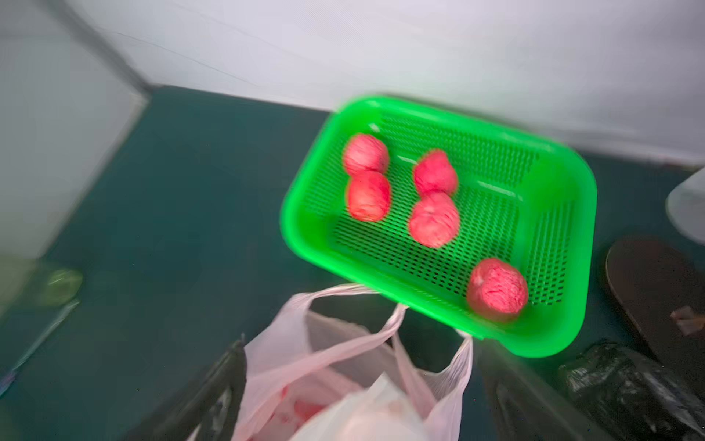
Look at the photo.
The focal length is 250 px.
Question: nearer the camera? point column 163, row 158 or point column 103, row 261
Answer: point column 103, row 261

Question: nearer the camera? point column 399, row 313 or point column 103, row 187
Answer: point column 399, row 313

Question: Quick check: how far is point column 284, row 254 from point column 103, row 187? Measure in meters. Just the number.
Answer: 0.446

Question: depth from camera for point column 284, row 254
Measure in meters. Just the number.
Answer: 0.428

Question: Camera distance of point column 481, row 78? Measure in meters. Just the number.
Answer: 0.388

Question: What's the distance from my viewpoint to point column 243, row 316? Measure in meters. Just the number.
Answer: 0.396

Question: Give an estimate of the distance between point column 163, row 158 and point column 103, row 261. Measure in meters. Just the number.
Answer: 0.219

